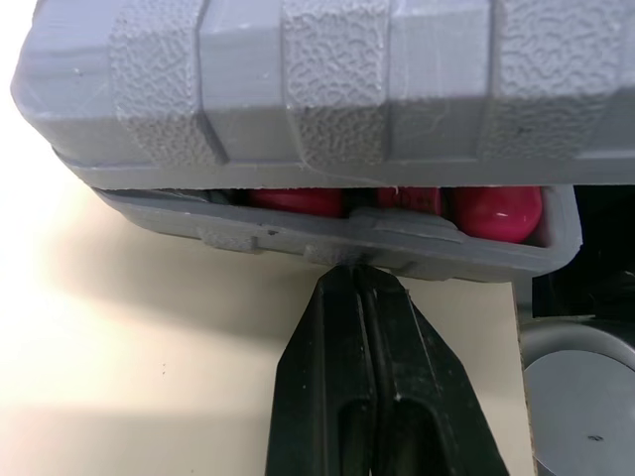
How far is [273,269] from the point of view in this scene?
0.101m

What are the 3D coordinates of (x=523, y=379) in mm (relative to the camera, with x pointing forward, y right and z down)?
(99, 52, 35)

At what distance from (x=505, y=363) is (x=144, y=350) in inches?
3.52

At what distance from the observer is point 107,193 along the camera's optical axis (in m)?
0.083

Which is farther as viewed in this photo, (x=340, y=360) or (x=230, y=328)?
(x=230, y=328)

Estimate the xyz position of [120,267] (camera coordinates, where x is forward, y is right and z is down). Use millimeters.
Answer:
(99, -51, 7)

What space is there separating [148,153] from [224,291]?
0.148ft

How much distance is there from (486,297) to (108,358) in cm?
9.5

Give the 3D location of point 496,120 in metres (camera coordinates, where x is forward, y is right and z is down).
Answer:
(0.051, 0.023, -0.016)

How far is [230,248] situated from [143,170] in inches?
1.43

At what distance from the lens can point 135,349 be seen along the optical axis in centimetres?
9.4

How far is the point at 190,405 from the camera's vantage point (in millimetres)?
90

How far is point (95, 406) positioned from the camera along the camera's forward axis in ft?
0.292

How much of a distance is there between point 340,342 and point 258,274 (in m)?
0.042

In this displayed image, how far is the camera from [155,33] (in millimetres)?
54

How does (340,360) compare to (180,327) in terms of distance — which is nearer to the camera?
(340,360)

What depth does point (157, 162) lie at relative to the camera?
0.065 meters

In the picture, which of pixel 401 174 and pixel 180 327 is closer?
pixel 401 174

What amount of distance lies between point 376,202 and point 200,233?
0.042 meters

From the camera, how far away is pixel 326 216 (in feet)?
0.281

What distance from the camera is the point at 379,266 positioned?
0.303 feet
